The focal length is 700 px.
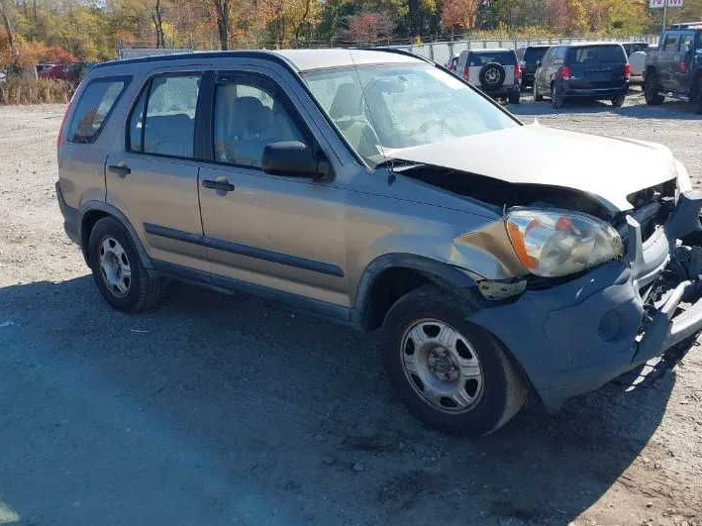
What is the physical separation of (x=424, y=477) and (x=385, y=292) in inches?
40.3

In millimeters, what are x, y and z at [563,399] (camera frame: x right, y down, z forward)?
(974, 625, 3213)

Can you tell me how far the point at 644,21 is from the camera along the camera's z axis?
51.4 metres

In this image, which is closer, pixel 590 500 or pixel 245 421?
pixel 590 500

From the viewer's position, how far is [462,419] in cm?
350

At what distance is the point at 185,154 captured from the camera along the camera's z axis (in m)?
4.76

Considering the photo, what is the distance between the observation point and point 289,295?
430 cm

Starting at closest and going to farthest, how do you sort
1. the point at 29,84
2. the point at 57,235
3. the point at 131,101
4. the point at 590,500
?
the point at 590,500 < the point at 131,101 < the point at 57,235 < the point at 29,84

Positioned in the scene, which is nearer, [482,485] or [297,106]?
[482,485]

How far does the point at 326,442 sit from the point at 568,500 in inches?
48.6

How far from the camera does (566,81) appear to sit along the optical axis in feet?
62.5

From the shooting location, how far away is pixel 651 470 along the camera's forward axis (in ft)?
10.8

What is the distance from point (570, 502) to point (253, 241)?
233cm

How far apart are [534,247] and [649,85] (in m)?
17.6

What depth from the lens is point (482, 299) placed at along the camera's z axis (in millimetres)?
3272

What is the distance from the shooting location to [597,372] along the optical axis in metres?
3.12

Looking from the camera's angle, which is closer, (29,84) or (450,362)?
(450,362)

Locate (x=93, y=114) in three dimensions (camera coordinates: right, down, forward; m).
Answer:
(-2.03, -1.17, 5.56)

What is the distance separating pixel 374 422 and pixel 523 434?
2.58ft

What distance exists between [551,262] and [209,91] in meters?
2.57

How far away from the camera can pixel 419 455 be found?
138 inches

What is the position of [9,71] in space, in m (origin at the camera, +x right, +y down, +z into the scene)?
(-16.01, -8.97, 33.07)

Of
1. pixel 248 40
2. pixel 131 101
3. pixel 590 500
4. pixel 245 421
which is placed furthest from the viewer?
pixel 248 40
